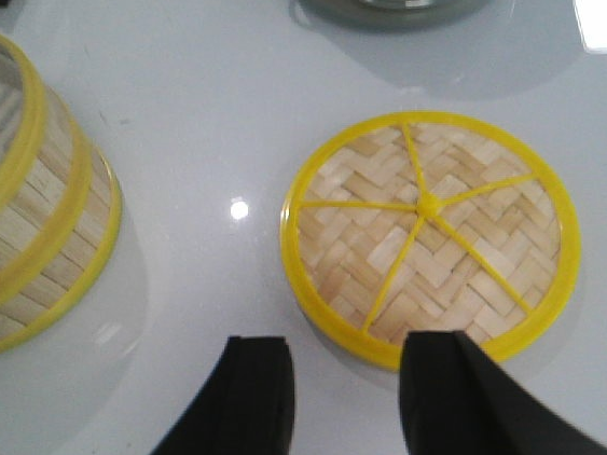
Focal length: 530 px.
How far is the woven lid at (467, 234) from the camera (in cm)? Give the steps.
Actual span ~ 21.7 cm
Edges: (283, 250), (577, 225)
Apparent span = sqrt((577 - 283)**2 + (250 - 225)**2) = 295 px
Depth = focal length * actual span / apparent span = 530 * 21.7 / 295 = 39.0 cm
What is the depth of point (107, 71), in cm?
51.4
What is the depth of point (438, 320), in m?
0.356
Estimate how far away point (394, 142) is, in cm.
42.6
